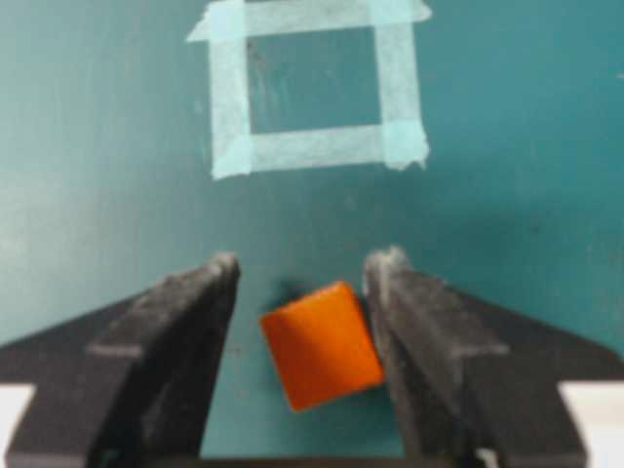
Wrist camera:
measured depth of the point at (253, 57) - 8.0 inches
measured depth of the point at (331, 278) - 7.3 inches
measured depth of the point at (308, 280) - 7.3 inches
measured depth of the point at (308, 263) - 7.4 inches
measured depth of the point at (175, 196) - 7.6 inches
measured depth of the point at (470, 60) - 7.9 inches
